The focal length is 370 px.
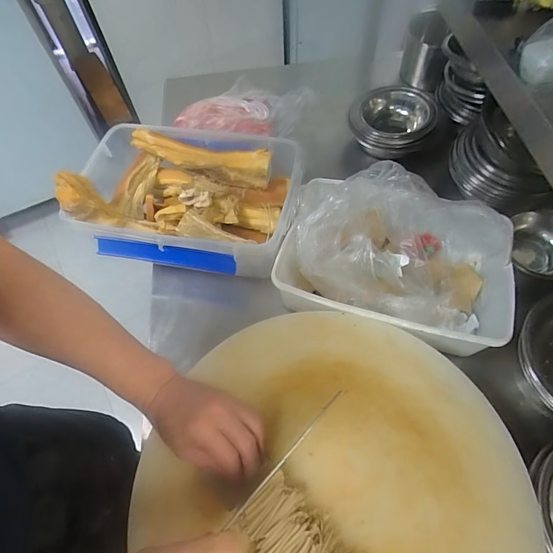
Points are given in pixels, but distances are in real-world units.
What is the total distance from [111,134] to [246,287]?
0.376 metres

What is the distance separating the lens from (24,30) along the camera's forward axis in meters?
1.123

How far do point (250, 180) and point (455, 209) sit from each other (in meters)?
0.334

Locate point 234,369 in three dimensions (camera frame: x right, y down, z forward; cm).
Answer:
(-5.4, 12.0, 47.9)

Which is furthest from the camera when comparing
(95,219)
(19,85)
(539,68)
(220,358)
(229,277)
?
(19,85)

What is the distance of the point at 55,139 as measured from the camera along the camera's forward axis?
1376 millimetres

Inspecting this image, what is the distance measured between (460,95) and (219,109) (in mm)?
477

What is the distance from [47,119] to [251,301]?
120.9 centimetres

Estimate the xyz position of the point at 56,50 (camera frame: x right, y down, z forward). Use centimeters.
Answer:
(-96.7, -99.0, 163.0)

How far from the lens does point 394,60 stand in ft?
3.230

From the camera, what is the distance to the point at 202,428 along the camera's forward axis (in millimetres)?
378

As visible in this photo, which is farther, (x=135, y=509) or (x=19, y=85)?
(x=19, y=85)

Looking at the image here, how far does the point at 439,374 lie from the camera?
45.8 cm

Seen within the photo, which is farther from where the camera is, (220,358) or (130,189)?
(130,189)

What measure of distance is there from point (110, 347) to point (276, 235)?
27.6cm

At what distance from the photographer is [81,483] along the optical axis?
402 mm

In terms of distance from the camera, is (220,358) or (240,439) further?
(220,358)

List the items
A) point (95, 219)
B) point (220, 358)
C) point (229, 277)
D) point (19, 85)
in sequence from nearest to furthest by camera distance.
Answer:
point (220, 358) → point (95, 219) → point (229, 277) → point (19, 85)

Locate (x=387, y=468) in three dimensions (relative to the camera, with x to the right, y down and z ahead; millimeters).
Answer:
(124, 214, 413)

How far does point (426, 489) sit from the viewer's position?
15.74 inches

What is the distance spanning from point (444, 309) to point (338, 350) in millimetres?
200

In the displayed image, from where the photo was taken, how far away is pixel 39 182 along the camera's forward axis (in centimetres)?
145.1

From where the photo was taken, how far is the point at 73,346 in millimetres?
372
